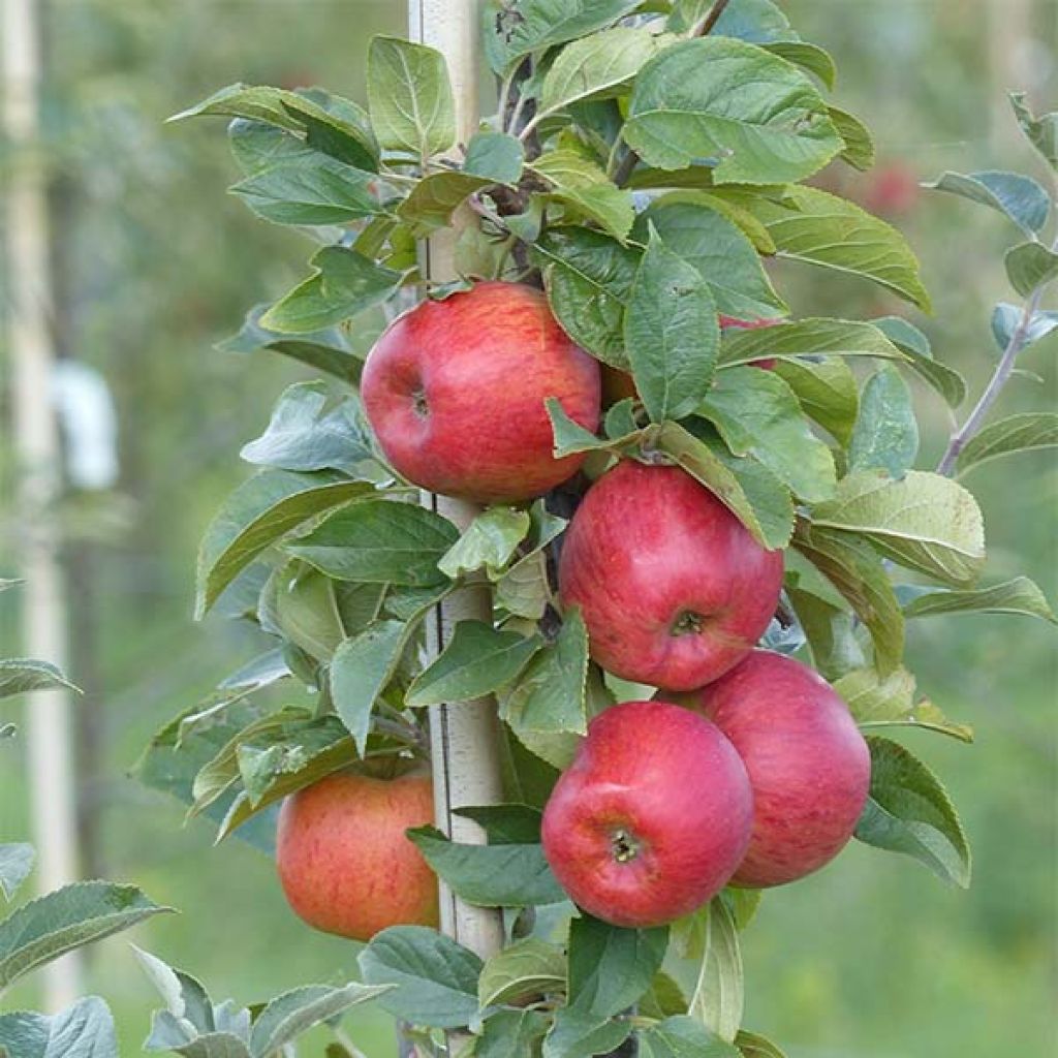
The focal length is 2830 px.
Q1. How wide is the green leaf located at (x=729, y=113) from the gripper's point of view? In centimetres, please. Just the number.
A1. 4.5

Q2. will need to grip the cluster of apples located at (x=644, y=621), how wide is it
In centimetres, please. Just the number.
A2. 17.7

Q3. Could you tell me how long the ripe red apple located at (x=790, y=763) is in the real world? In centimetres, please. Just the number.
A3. 7.4

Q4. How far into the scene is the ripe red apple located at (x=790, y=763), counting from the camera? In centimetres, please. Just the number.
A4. 92.1

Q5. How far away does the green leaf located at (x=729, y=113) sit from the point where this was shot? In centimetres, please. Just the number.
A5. 90.8

